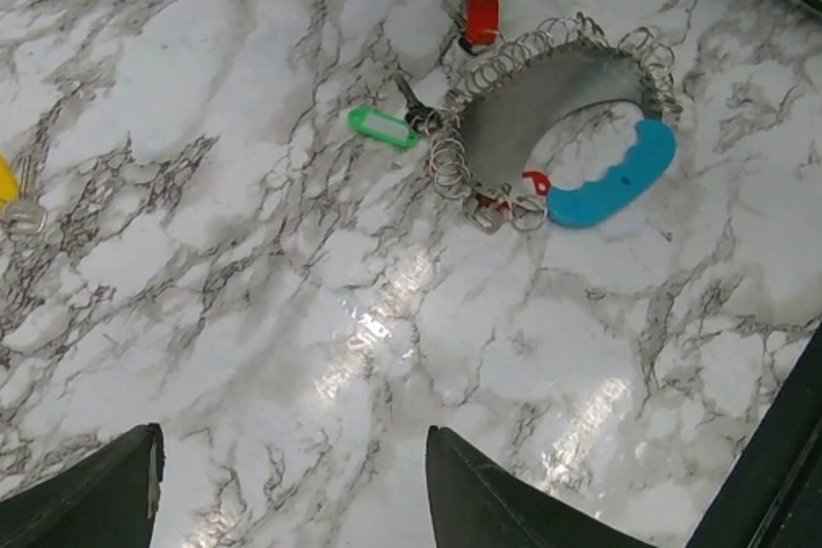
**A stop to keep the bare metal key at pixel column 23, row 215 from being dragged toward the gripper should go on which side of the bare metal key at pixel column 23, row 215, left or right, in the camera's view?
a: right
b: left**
a

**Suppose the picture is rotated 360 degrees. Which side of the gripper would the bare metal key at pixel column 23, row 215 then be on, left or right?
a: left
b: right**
a

